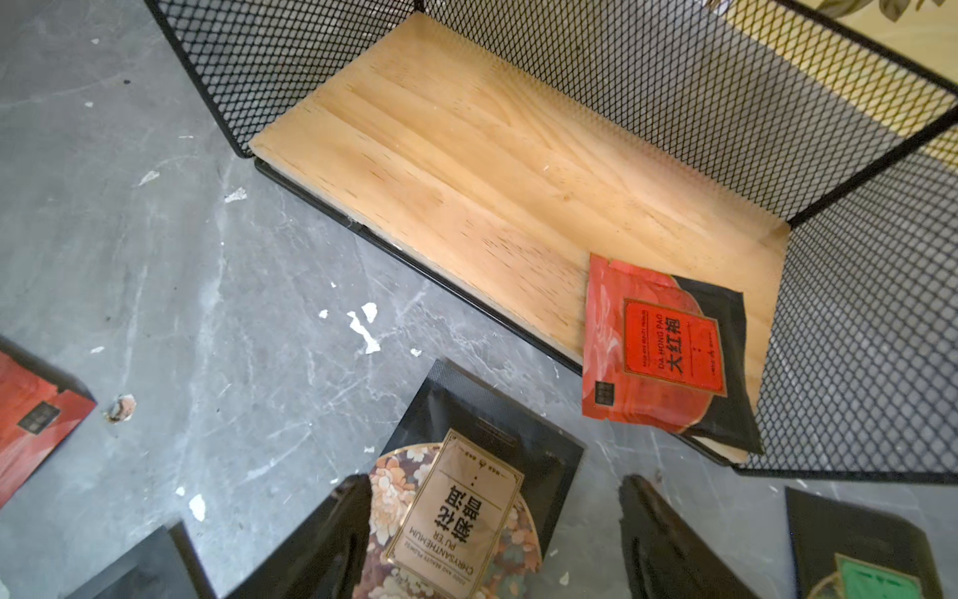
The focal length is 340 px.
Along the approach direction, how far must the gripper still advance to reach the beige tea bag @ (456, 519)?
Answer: 1.6 centimeters
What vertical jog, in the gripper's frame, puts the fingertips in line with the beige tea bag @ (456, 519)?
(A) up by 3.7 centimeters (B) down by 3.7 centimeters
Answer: B
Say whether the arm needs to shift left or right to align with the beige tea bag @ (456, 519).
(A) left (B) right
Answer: A
